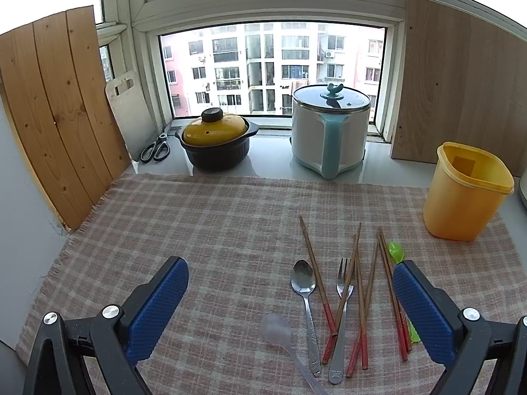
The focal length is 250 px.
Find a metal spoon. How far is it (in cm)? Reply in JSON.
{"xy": [303, 281], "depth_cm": 32.7}
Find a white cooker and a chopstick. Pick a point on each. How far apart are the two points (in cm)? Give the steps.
White cooker: at (330, 117), depth: about 43.1 cm
Chopstick: at (315, 265), depth: about 34.6 cm
Gap in the image plane: about 24.5 cm
Depth gap = 43.1 - 34.6 = 8.5 cm
Straight-line distance = sqrt(gap in the image plane^2 + depth gap^2) = sqrt(24.5^2 + 8.5^2) = 25.9 cm
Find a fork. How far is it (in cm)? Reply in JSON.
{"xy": [335, 377], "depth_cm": 22.5}
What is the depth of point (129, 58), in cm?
51.2
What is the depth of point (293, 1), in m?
0.44
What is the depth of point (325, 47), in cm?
56.4
